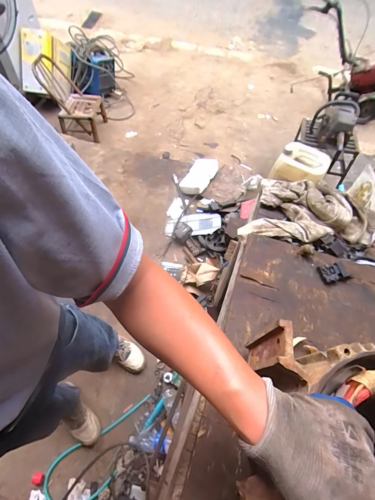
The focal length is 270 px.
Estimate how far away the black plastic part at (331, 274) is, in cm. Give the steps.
Edges: (319, 276), (346, 269)
Actual size ≈ 6.3 cm
Size in the image = sqrt((346 - 319)^2 + (276 - 269)^2) = 28 px
Distance = focal length * actual size / size in the image = 270 * 6.3 / 28 = 60.8 cm
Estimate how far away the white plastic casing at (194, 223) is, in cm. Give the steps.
Edges: (165, 225), (221, 224)
Actual size ≈ 35.1 cm
Size in the image = sqrt((221 - 165)^2 + (225 - 224)^2) = 56 px
Distance = focal length * actual size / size in the image = 270 * 35.1 / 56 = 169.2 cm
